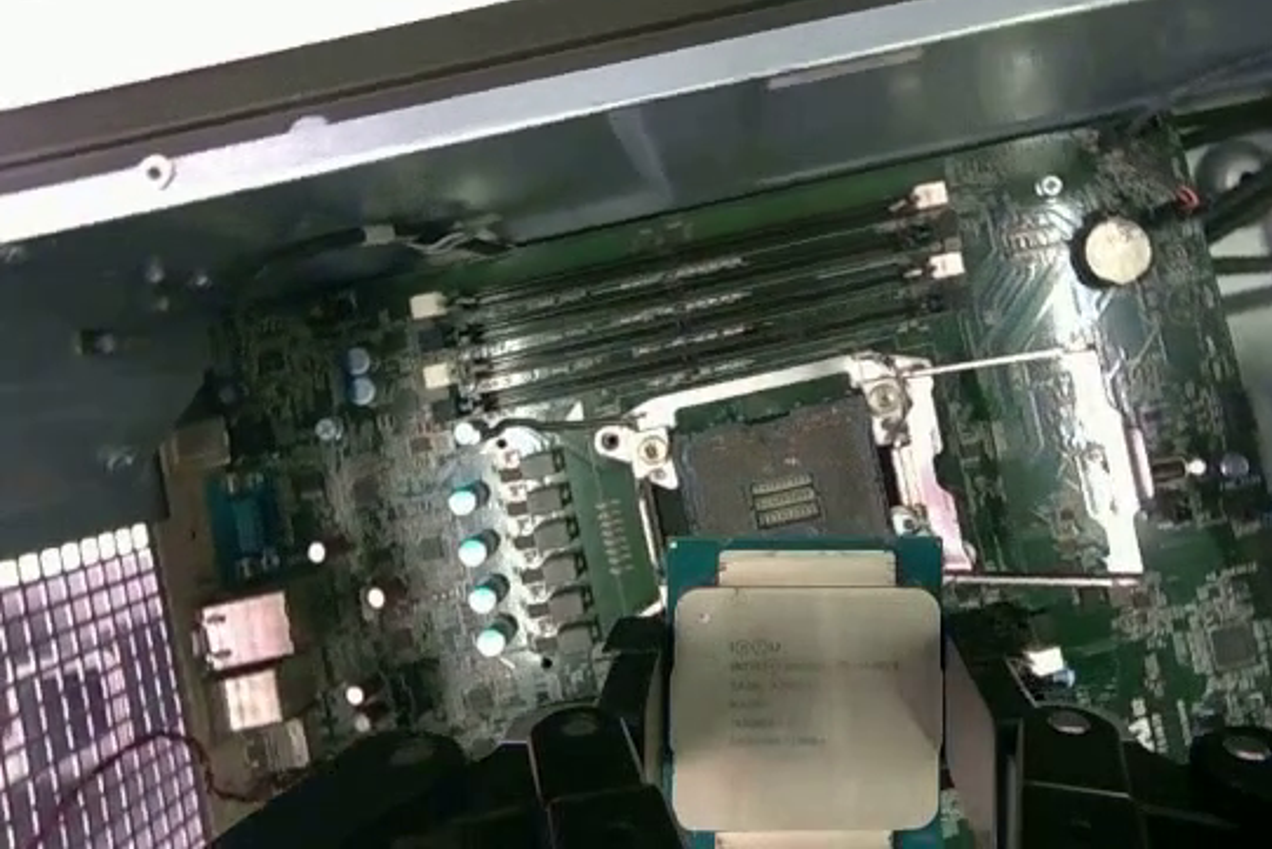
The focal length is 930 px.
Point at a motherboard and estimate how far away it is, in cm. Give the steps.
Position in the image: (969, 349)
Edge pixels: (287, 595), (1249, 420)
Size in pixels = sqrt((1249 - 287)^2 + (595 - 420)^2) = 978 px
True size ≈ 28.2 cm
Depth = focal length * true size / size in pixels = 930 * 28.2 / 978 = 26.8 cm
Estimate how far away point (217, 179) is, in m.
0.133
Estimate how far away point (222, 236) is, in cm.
20.3
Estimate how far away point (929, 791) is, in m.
0.143
